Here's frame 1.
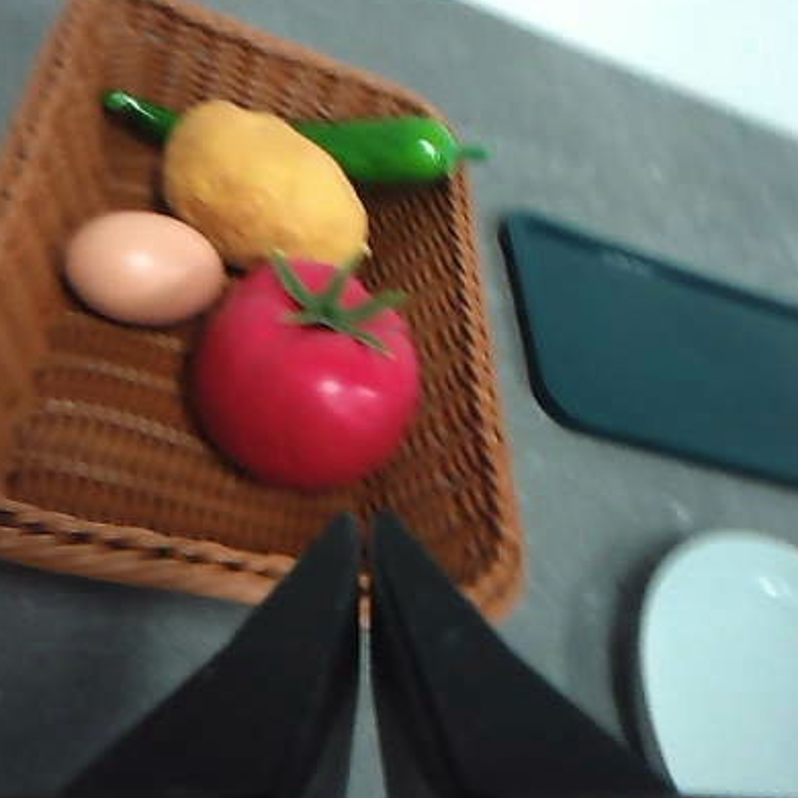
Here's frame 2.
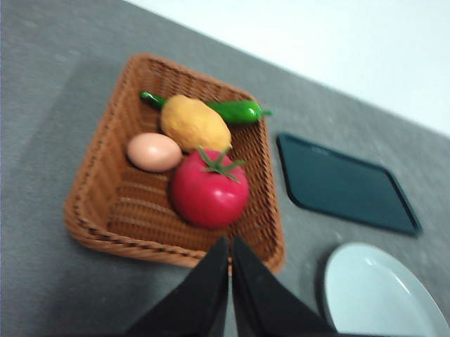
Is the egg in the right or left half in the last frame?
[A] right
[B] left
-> B
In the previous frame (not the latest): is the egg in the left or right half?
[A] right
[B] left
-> B
